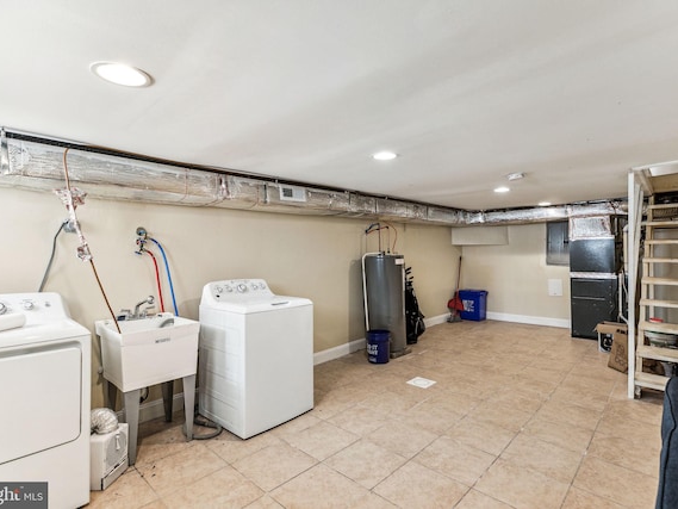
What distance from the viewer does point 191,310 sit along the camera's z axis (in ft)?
10.7

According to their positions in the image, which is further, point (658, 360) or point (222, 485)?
point (658, 360)

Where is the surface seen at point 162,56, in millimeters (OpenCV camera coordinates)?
(-651, -731, 1332)

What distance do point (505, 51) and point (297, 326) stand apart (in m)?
2.33

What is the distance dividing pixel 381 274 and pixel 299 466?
105 inches

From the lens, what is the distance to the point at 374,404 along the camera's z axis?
125 inches

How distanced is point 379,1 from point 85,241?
2397 mm

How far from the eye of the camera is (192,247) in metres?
3.29

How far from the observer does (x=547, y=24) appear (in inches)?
45.0

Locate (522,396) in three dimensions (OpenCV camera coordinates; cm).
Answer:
(171, 132, 328)

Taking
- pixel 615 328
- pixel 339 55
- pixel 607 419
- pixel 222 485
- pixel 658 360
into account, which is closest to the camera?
pixel 339 55

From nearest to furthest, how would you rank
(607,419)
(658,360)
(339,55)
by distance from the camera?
(339,55) < (607,419) < (658,360)

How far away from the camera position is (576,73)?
1.45m

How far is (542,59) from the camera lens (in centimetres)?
134

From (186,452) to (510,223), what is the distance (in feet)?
18.5

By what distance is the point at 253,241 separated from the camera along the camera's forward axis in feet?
12.3

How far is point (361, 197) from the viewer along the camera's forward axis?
13.8 ft

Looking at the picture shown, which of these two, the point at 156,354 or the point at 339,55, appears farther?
the point at 156,354

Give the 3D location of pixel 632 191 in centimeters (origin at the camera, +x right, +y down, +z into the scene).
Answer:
(261, -56, 311)

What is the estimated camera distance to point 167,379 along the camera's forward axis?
2483 mm

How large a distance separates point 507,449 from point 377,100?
94.1 inches

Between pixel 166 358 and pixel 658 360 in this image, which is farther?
pixel 658 360

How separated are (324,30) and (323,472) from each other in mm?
2330
